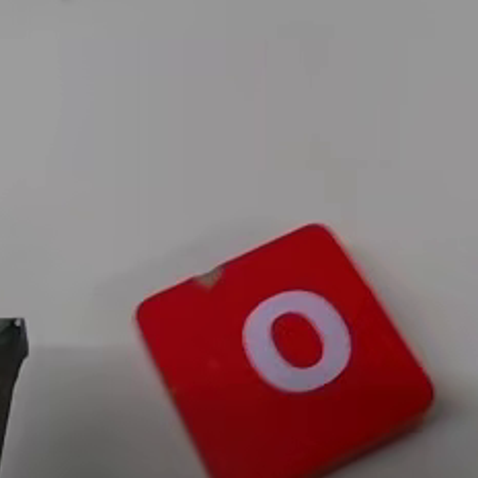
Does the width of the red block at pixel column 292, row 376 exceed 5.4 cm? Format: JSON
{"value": false}

